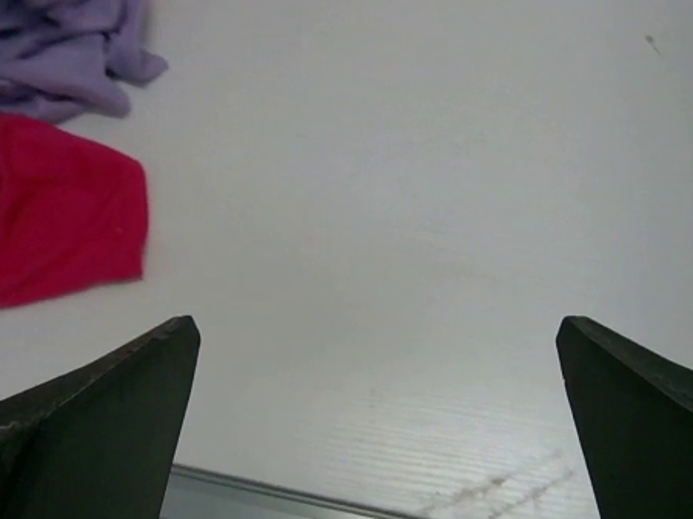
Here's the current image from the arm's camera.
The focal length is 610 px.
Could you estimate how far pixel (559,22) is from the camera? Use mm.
556 mm

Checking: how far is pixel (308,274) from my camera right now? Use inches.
18.2 in

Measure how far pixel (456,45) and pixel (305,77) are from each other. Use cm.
14.3 cm

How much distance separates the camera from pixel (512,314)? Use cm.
44.0 cm

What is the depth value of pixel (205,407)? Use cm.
42.6 cm

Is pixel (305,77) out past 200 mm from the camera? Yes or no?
yes

